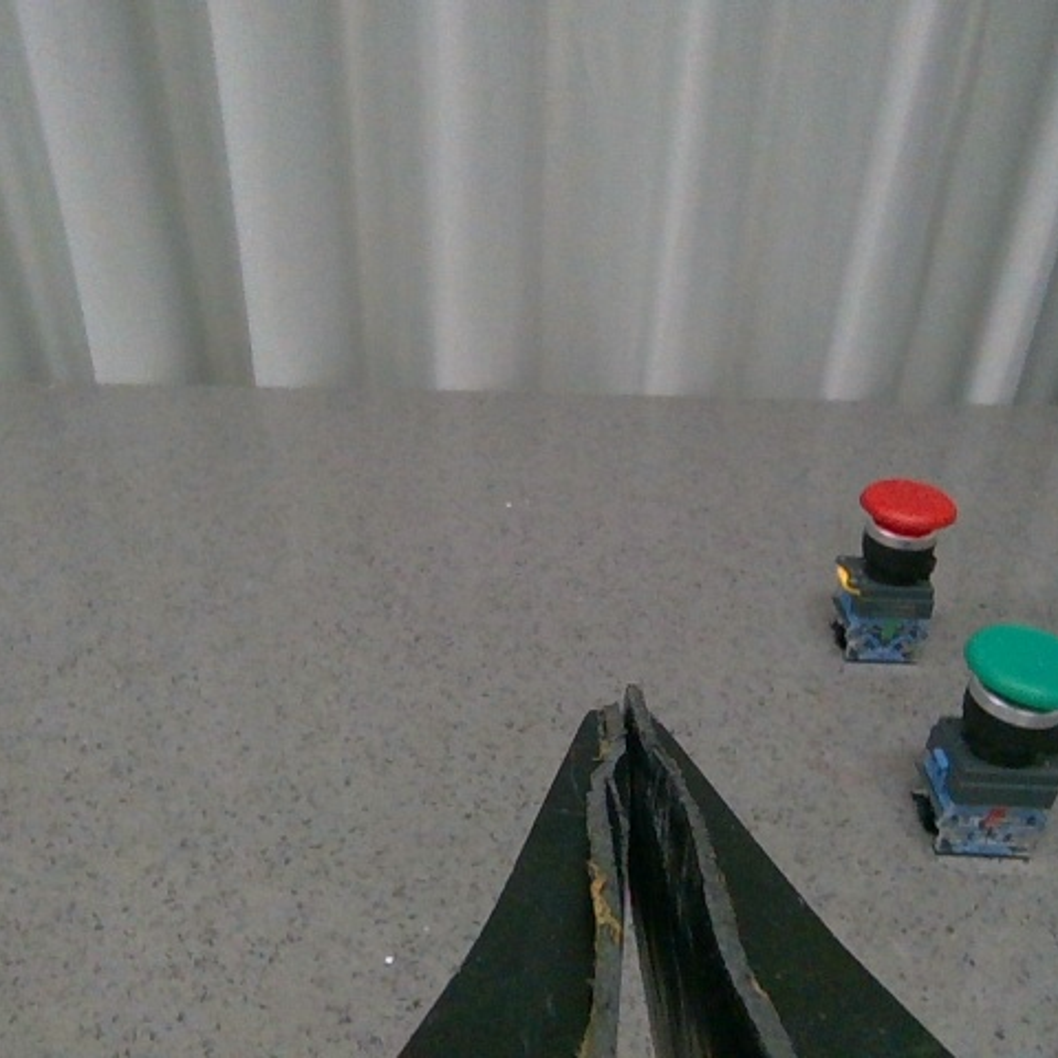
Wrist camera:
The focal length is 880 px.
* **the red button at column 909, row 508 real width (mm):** 36
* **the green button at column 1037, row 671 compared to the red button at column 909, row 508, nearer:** green button
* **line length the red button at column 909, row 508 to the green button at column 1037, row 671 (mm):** 103
